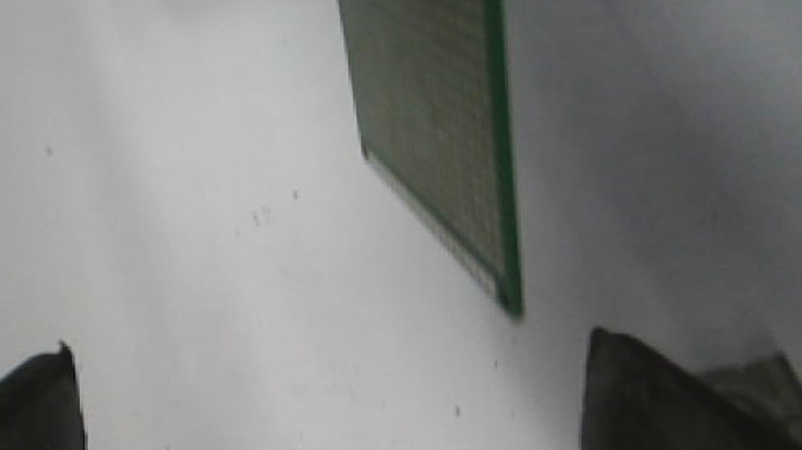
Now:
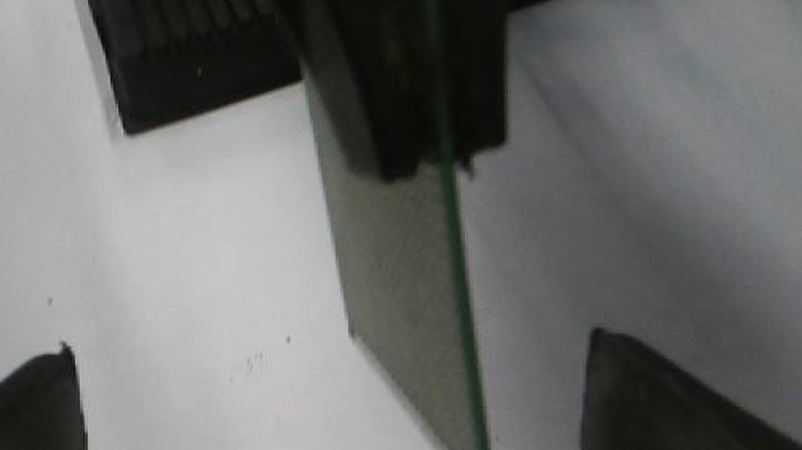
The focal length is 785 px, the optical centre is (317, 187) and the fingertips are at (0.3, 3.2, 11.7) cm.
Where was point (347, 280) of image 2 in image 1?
[360, 86]
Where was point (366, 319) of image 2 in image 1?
[381, 129]
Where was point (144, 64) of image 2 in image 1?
out of view
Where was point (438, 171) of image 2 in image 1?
out of view
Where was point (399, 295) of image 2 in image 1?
[422, 87]
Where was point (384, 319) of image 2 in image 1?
[402, 124]
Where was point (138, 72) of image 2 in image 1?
out of view
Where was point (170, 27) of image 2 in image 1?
out of view
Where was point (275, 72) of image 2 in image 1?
out of view
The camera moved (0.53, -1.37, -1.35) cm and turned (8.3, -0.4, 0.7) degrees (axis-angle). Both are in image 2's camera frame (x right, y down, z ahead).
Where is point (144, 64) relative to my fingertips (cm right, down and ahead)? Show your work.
Same point in image 1: out of view, so can't triangulate
Estimated depth ~ 33.1 cm
Right of the camera = (x - centre x) * depth / focal length = (144 - 317) * 33.1 / 785 = -7.3 cm
Down from the camera = (y - centre y) * depth / focal length = (64 - 187) * 33.1 / 785 = -5.2 cm
From the fingertips = (right, down, depth) - fingertips = (-7.3, -5.2, 33.1) - (0.3, 3.2, 11.7) = (-7.6, -8.4, 21.4) cm
Between the fingers? no
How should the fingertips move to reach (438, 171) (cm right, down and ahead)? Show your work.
Same point in image 1: out of view, so can't triangulate
Estimated depth ~ 9.7 cm
Right of the camera = (x - centre x) * depth / focal length = (438 - 317) * 9.7 / 785 = 1.5 cm
Down from the camera = (y - centre y) * depth / focal length = (171 - 187) * 9.7 / 785 = -0.2 cm
From the fingertips = (right, down, depth) - fingertips = (1.5, -0.2, 9.7) - (0.3, 3.2, 11.7) = (1.2, -3.4, -2.0) cm
Between the fingers? no
